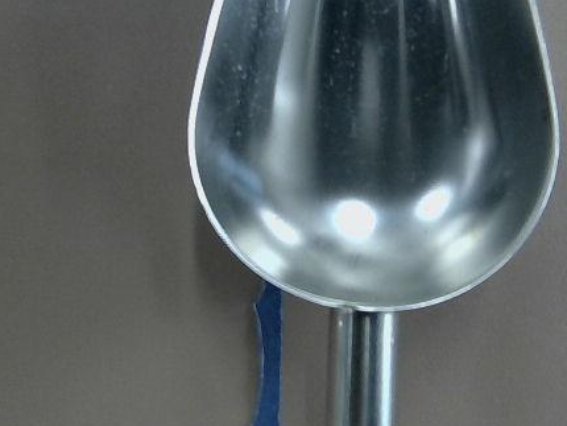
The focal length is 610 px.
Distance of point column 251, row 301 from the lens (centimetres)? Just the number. 20.8
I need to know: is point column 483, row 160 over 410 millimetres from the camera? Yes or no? no
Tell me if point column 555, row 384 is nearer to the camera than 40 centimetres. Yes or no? yes
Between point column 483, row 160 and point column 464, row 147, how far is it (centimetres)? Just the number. 0.7
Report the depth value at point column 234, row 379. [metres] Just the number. 0.210
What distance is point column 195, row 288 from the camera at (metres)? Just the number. 0.209
